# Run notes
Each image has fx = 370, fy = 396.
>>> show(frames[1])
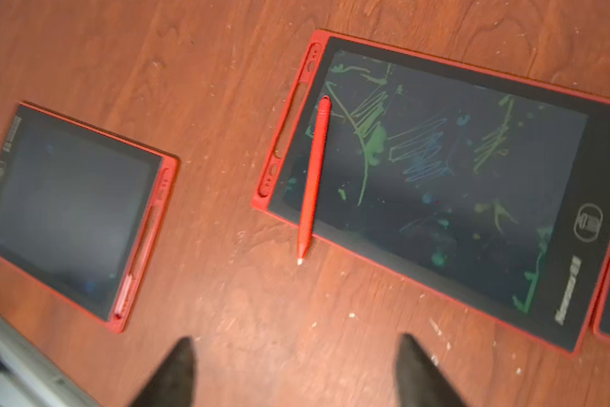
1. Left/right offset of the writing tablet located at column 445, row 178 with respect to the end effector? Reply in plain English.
My estimate is 95 mm right.
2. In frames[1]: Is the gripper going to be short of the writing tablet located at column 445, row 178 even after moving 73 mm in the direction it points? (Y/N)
Y
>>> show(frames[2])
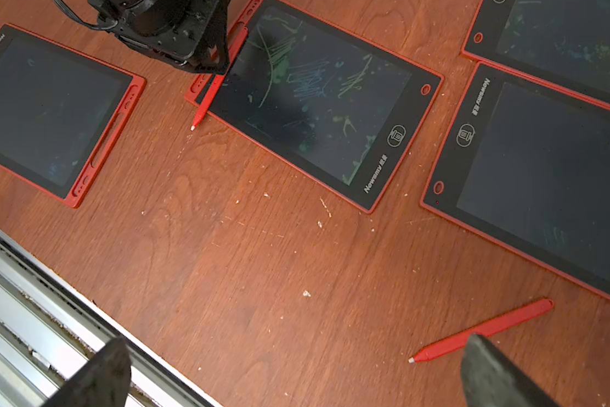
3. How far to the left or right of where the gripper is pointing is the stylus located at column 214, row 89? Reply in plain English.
About 92 mm left, I think.
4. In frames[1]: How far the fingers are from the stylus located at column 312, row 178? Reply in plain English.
I estimate 183 mm.
